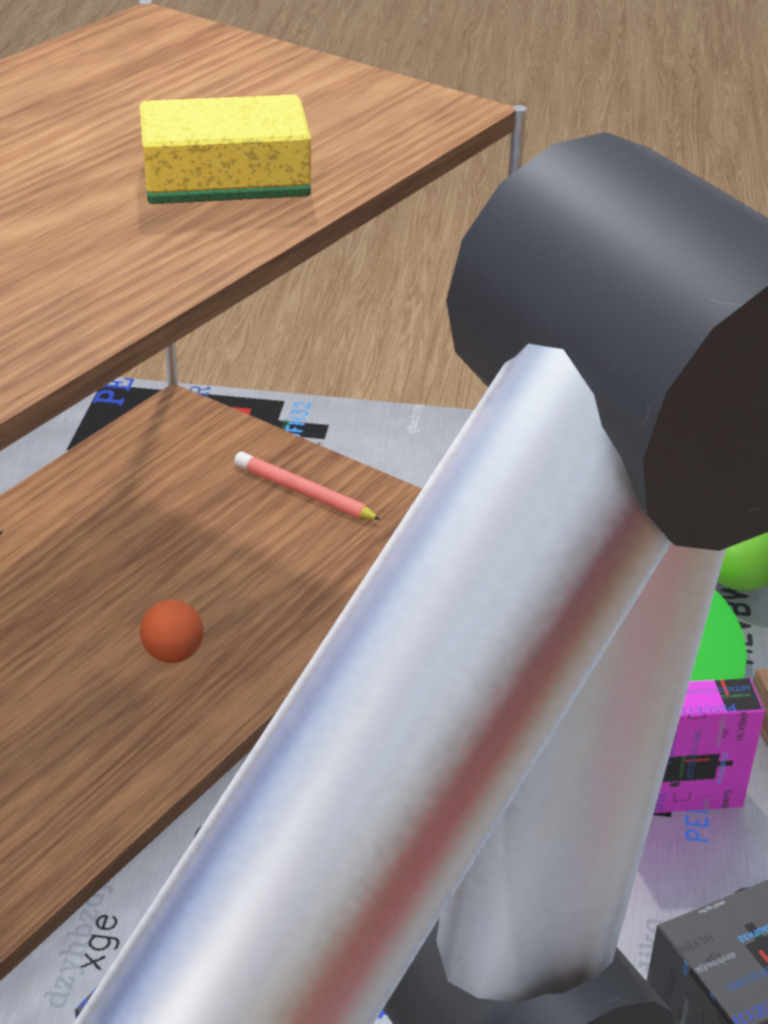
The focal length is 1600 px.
- farther from lens, the pen at (304, 486) or pixel (651, 687): The pen at (304, 486).
- closest to lens, the sponge at (225, 149) or the ball at (171, 631): The sponge.
- pixel (698, 731) vs pixel (596, 723) nearer camera: Pixel (596, 723).
- farther from camera (pixel (238, 75) vs pixel (464, 374)): Pixel (464, 374).
- range pixel (651, 687) to the pen at (304, 486): 26.2 inches.
